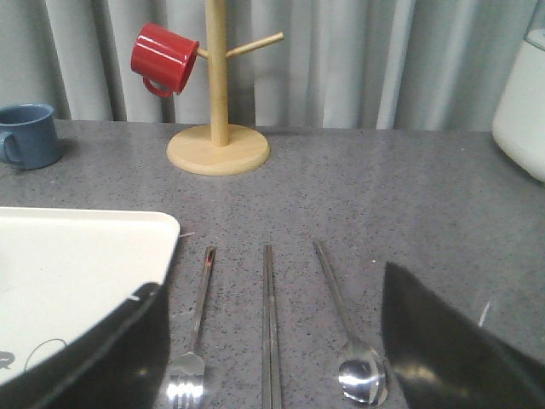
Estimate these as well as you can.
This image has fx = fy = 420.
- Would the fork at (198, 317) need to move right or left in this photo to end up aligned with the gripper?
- Right.
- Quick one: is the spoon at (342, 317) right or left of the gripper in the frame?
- Right.
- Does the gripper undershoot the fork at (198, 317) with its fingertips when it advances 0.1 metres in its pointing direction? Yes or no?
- Yes.
